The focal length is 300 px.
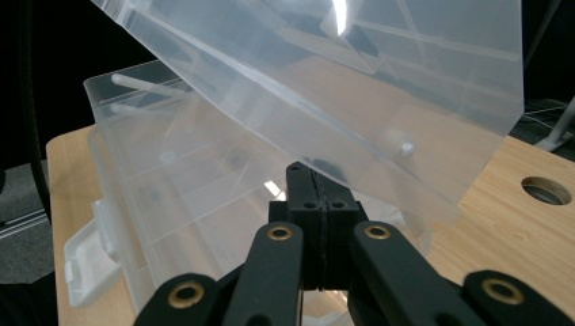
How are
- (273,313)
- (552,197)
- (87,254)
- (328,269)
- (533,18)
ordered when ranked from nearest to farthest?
(273,313), (328,269), (87,254), (552,197), (533,18)

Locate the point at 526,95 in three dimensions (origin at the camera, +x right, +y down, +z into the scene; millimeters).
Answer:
(1432, -400, 1745)

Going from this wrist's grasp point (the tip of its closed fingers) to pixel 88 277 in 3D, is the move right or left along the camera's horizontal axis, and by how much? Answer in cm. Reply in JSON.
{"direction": "left", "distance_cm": 16.1}

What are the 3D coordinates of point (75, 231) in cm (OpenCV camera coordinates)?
(-25.0, 8.1, 34.5)

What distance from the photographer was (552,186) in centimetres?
37.1

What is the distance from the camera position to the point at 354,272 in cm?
7.5

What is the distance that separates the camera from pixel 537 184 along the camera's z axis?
1.245 feet

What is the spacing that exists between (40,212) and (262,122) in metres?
1.61

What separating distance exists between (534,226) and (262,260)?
0.38 m

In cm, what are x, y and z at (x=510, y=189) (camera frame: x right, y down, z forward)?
(27.7, 3.3, 36.3)

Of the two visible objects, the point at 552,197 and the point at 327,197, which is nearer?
the point at 327,197

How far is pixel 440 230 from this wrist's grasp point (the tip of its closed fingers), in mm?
270

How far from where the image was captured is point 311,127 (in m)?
0.09

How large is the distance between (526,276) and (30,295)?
1.667 feet

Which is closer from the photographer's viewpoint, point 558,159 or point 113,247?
point 113,247

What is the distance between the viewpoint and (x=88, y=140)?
12.07 inches

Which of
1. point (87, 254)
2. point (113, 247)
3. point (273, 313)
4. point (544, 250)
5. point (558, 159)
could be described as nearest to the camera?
point (273, 313)

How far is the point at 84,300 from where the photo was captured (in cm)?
20.7

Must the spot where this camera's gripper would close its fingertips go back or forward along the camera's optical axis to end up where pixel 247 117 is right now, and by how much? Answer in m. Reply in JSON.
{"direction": "back", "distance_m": 0.018}

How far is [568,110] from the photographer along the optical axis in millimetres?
1298

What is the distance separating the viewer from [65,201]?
0.39 m

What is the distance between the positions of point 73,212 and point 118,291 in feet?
0.49

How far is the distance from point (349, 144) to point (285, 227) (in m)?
0.04

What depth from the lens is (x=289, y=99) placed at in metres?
0.09

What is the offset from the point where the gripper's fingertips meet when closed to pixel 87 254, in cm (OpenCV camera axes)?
(-17.2, 6.9, 12.7)

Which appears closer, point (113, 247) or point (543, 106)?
point (113, 247)

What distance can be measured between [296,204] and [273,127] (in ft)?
0.09
